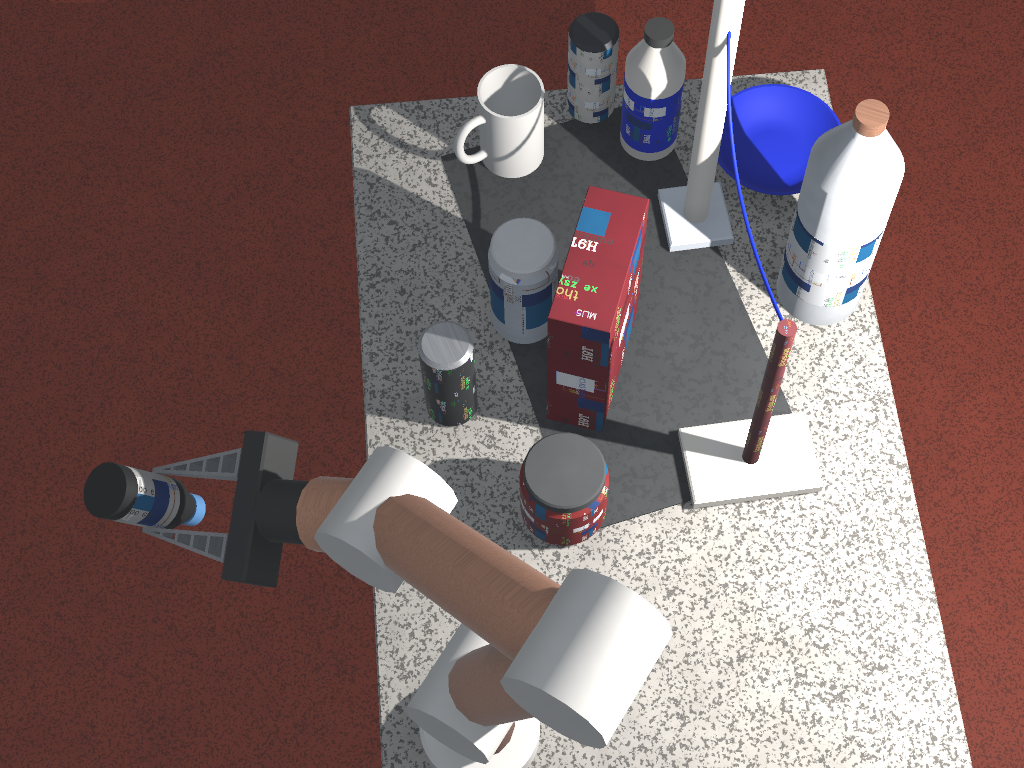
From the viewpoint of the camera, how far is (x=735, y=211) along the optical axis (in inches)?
69.15

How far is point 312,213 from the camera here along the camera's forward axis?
257.9cm

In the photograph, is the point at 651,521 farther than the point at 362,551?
Yes

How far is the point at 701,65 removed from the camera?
269.7 cm

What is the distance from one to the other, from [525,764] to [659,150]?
27.08 inches

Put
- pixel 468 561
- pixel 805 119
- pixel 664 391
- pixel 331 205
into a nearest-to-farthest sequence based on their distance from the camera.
pixel 468 561 → pixel 664 391 → pixel 805 119 → pixel 331 205

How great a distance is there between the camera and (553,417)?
163.9 cm

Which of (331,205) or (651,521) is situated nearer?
(651,521)

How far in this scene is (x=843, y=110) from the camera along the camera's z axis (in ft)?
8.702

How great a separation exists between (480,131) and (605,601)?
2.557ft

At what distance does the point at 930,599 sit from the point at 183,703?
110.8 centimetres

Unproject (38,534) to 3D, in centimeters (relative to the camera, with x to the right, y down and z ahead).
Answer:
(-68.3, 21.7, 234.1)

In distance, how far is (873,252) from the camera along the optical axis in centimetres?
158.8

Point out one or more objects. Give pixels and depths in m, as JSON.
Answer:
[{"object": "can", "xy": [592, 67], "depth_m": 1.713}]

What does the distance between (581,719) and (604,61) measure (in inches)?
33.53

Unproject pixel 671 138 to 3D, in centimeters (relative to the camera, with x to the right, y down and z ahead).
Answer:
(17.3, -26.7, 176.4)

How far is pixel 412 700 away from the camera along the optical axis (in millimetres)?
1355

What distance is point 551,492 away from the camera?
1508 mm
